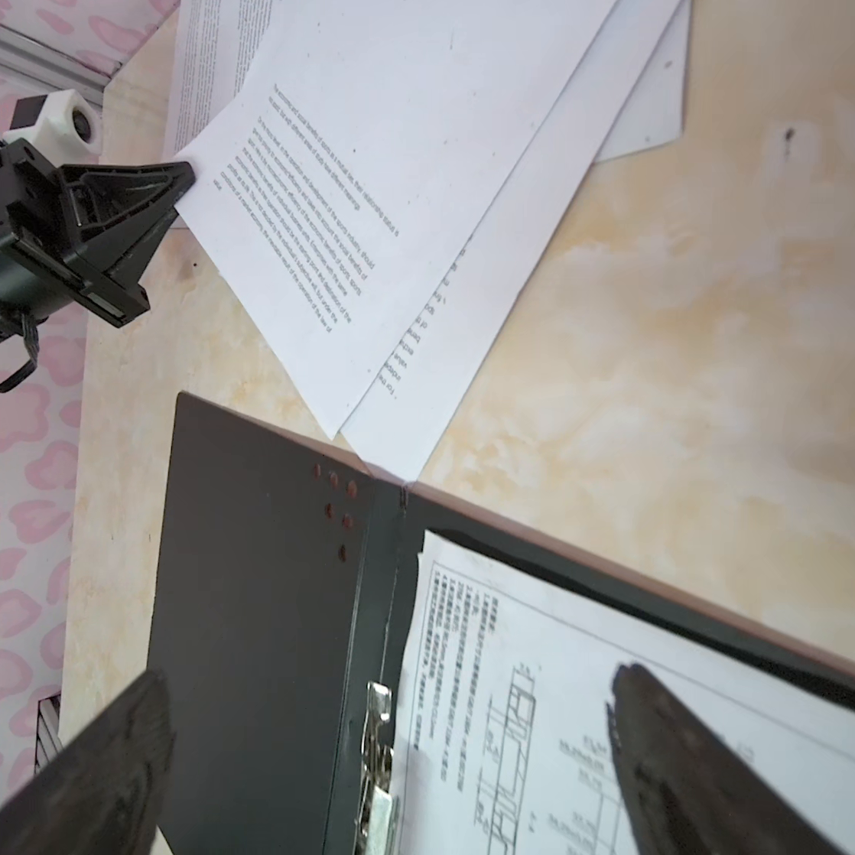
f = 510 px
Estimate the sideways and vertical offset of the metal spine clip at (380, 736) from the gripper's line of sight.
Left 0.2 cm and down 13.8 cm.
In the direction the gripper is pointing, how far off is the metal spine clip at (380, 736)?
8.0 cm.
